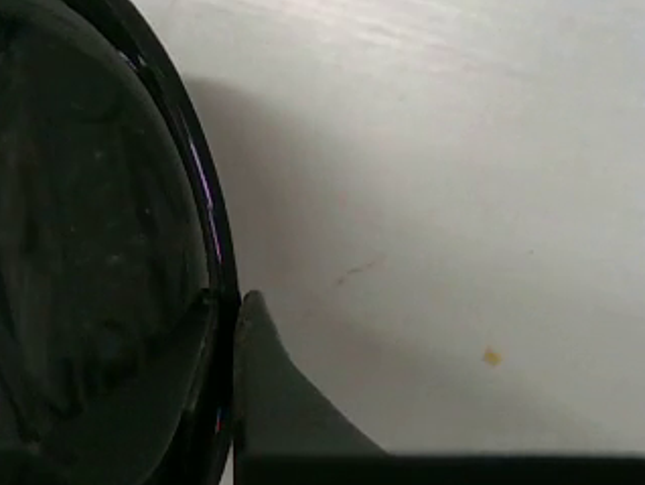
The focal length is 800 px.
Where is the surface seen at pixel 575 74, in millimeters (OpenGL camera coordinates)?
(75, 50, -241)

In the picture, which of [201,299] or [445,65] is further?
[445,65]

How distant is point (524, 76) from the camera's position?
0.243m

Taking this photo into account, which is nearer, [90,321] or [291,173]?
[90,321]

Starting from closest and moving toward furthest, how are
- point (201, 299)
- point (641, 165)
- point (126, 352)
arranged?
point (201, 299), point (126, 352), point (641, 165)

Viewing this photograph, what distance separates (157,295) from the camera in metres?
0.159

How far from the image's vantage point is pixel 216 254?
148mm

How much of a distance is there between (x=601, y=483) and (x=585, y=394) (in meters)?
0.230

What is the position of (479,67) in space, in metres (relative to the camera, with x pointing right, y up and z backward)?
(0.048, 0.053, -0.245)

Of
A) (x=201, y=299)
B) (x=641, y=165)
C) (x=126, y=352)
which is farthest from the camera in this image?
(x=641, y=165)

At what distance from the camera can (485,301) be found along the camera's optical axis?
9.91 inches

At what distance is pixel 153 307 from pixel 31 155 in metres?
0.044

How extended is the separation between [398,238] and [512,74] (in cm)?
6.1

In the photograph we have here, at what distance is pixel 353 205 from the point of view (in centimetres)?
25.4

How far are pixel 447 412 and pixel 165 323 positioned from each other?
12.6 cm

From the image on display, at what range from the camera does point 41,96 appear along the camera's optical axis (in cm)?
16.1

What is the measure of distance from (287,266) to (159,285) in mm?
103

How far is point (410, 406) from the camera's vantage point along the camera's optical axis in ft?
0.846

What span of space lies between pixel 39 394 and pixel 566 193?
16.1cm

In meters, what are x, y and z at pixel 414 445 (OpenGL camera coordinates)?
(0.029, -0.065, -0.259)

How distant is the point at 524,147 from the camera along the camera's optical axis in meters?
0.245

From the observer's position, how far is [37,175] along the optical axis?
16.8cm

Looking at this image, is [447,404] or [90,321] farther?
[447,404]
